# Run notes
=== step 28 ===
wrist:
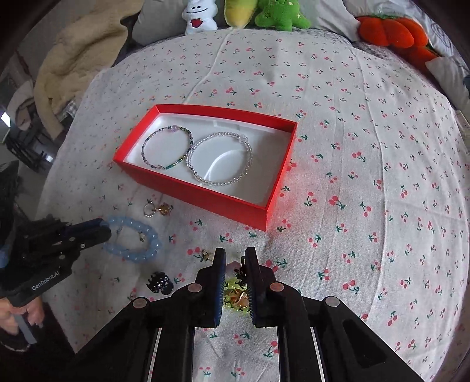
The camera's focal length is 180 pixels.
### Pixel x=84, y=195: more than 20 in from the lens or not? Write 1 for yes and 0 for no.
0

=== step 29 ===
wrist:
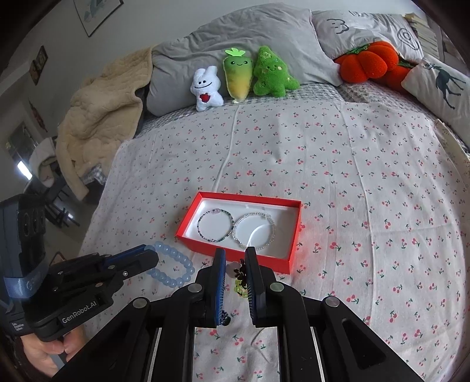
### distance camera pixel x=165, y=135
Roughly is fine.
21 in

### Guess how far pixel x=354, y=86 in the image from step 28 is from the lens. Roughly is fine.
9 in

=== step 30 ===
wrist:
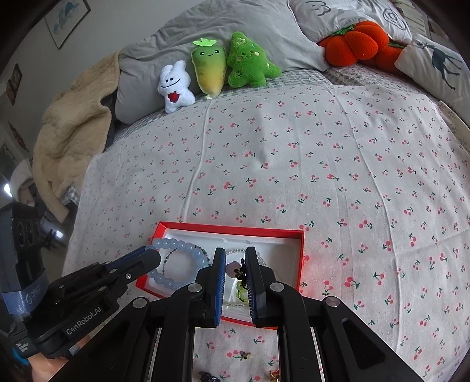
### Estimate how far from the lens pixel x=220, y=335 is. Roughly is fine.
7 in

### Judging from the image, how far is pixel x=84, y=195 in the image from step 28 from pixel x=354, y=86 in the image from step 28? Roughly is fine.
20 in

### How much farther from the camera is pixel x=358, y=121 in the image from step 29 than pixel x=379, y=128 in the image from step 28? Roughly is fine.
6 in

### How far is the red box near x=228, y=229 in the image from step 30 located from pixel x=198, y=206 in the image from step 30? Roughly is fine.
4 in

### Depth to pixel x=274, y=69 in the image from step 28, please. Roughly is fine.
9 in

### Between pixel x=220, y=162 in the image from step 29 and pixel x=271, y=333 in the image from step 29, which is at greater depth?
pixel x=220, y=162 in the image from step 29

